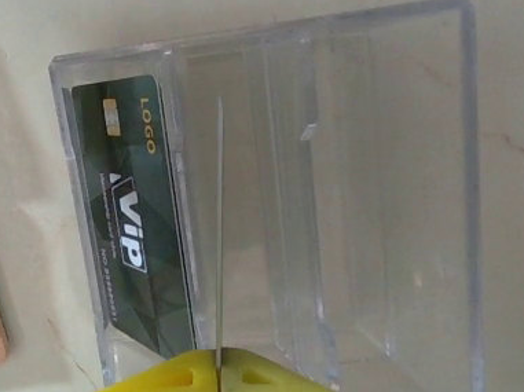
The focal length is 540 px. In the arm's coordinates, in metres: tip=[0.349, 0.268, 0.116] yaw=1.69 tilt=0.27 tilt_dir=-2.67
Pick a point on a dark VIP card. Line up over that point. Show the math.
Dark VIP card: at (135, 227)
Going straight down, the gripper lands at: (245, 226)
Error right in the image: about -0.031 m
Error up in the image: about 0.007 m
Image right, in the arm's axes = (cos(yaw), sin(yaw)) = (cos(1.69), sin(1.69)) = (-0.119, 0.993)
Image up, in the arm's axes = (-sin(yaw), cos(yaw)) = (-0.993, -0.119)
Move = error right * image right + error up * image up = -0.031 * (-0.119, 0.993) + 0.007 * (-0.993, -0.119) = (-0.003, -0.032) m
Target = tip + move = (0.349, 0.268) + (-0.003, -0.032) = (0.346, 0.236) m
Distance to move = sqrt((-0.003)^2 + (-0.032)^2) = 0.032 m
Lined up already (within 0.02 m)? 0.032 >= 0.02, so no
